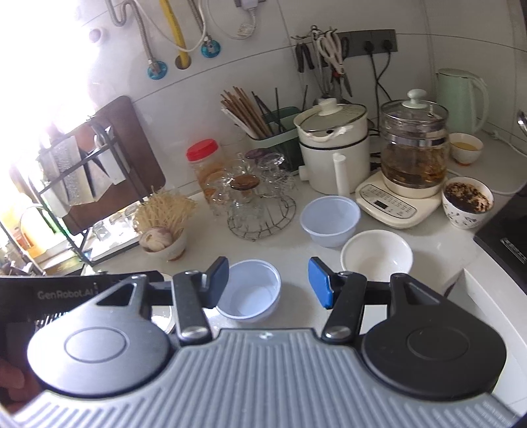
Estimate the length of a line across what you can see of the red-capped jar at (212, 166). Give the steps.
Physical size ≈ 8.9 cm
Endpoints: (195, 175), (225, 161)
Size in the image = sqrt((225 - 195)^2 + (175 - 161)^2) = 33 px
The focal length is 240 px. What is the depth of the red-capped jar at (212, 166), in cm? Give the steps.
Depth = focal length * physical size / size in the image = 240 * 8.9 / 33 = 64.7 cm
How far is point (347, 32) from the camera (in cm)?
60.8
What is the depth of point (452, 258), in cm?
34.4
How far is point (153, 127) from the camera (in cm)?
63.0
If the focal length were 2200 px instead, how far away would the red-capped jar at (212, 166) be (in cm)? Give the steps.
Depth = focal length * physical size / size in the image = 2200 * 8.9 / 33 = 593.3 cm
